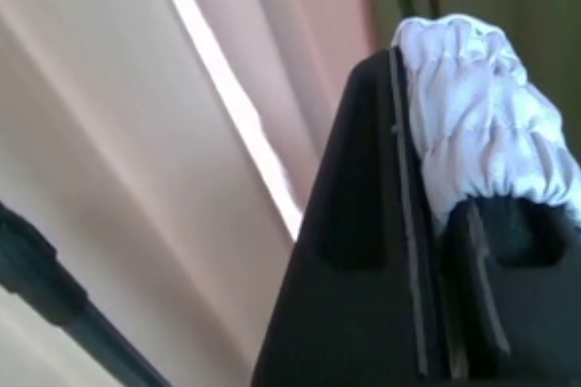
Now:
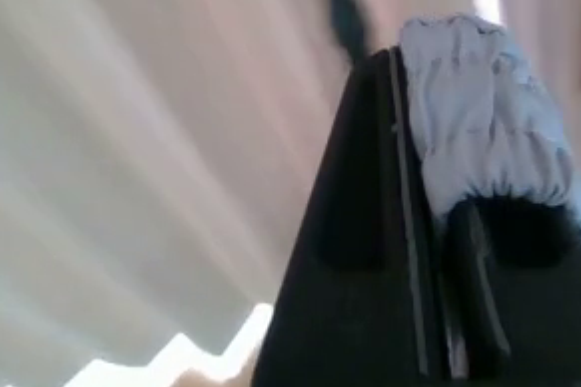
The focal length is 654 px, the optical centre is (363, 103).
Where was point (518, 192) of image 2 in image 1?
on the gripper
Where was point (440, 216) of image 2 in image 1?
on the gripper
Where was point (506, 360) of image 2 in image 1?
on the gripper
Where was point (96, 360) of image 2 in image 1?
out of view
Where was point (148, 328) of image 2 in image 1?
out of view
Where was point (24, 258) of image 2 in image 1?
out of view
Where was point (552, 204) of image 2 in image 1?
on the gripper
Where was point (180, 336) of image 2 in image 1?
out of view
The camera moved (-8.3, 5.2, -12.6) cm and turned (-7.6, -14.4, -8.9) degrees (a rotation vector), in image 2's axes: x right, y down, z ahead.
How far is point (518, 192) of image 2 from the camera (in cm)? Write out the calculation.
Same point in image 1: it moves with the camera, so can't triangulate
Estimated depth: about 8.7 cm
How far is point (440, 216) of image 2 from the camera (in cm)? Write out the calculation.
Same point in image 1: it moves with the camera, so can't triangulate
Estimated depth: about 9.0 cm
